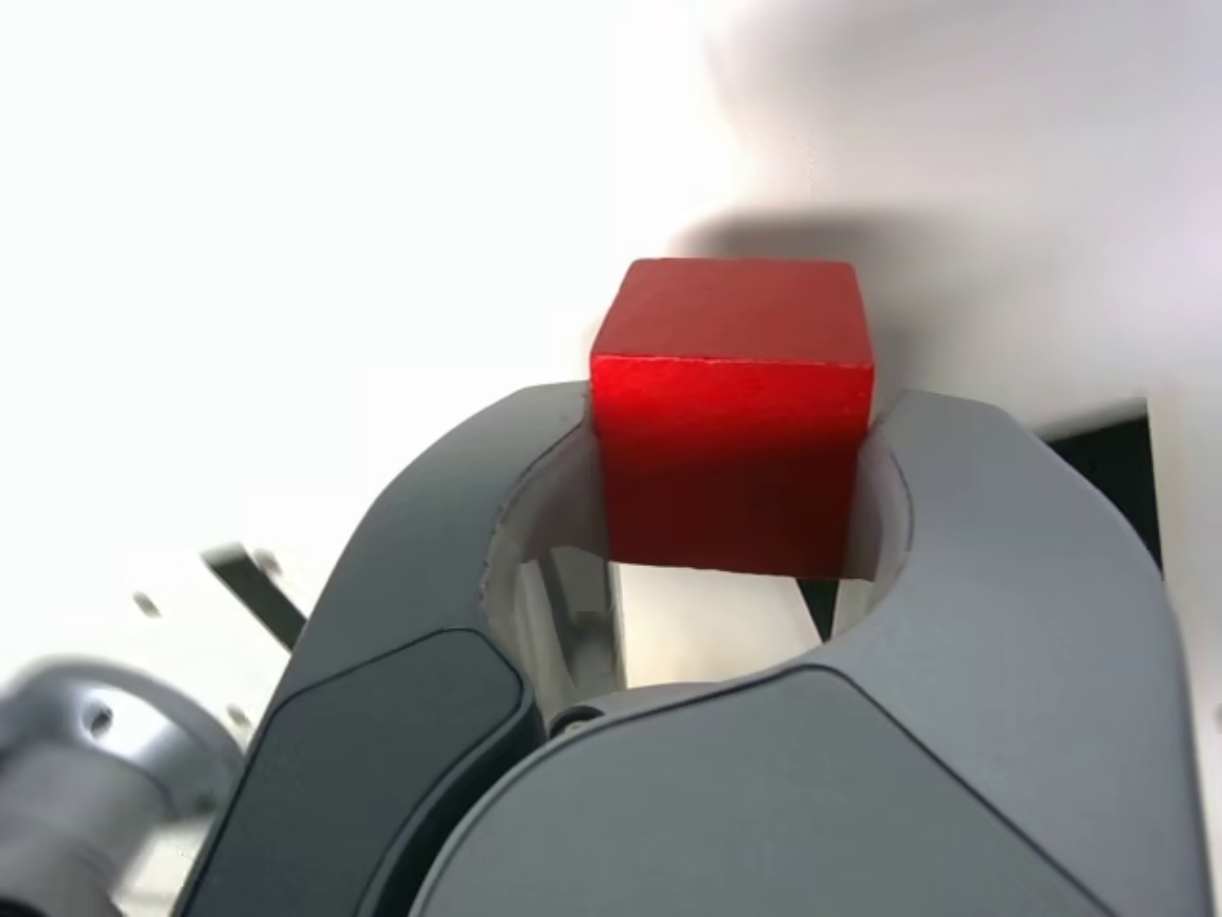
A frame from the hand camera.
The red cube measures 1.5 in across.
